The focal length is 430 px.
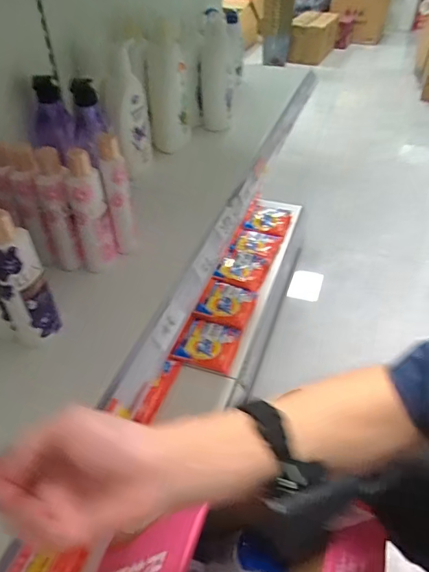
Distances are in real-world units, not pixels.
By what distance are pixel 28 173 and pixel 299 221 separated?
139.7 centimetres

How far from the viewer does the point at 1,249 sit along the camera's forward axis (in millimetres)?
446

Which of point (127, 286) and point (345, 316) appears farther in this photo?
point (345, 316)

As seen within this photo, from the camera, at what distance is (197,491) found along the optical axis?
290 millimetres

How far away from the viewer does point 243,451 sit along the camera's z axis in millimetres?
304

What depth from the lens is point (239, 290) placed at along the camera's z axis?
4.563 ft

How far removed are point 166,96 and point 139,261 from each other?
0.453 m

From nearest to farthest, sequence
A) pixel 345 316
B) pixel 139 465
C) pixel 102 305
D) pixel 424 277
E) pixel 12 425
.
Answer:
1. pixel 139 465
2. pixel 12 425
3. pixel 102 305
4. pixel 345 316
5. pixel 424 277

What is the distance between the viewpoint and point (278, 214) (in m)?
1.812

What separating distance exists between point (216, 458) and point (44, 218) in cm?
44.3

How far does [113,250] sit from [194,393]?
22.31 inches

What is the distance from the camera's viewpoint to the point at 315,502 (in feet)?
0.943

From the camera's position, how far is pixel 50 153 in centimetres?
56.8

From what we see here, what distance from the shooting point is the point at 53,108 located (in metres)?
0.701

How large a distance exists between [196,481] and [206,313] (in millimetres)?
1012

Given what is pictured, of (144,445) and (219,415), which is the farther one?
(219,415)

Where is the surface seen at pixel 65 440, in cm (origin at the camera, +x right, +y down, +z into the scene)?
(-10.1, 10.4, 29.1)

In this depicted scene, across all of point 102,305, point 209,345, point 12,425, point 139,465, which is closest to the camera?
point 139,465

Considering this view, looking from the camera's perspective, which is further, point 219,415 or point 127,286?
point 127,286

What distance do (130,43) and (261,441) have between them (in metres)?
0.749

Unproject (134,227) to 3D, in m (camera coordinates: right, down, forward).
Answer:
(-0.125, -0.091, 0.676)

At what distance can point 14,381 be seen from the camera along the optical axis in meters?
0.576

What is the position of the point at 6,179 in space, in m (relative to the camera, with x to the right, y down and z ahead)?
(-0.279, -0.142, 0.580)
